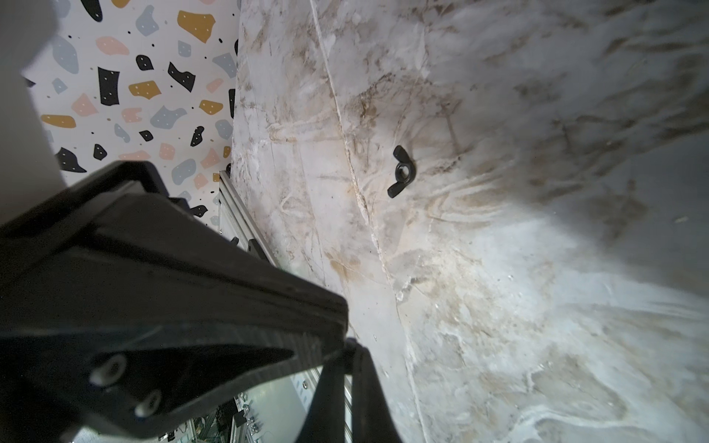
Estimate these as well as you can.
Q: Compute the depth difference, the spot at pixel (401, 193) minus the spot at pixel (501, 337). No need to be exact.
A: Roughly 4 cm
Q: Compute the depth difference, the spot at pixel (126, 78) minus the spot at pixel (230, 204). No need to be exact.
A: Roughly -14 cm
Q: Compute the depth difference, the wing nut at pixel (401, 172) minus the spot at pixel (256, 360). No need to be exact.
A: Roughly 11 cm
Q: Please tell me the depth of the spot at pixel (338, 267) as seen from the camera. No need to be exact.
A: Roughly 26 cm
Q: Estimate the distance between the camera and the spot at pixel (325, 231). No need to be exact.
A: Roughly 27 cm
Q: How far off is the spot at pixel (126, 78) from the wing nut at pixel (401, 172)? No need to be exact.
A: Roughly 48 cm
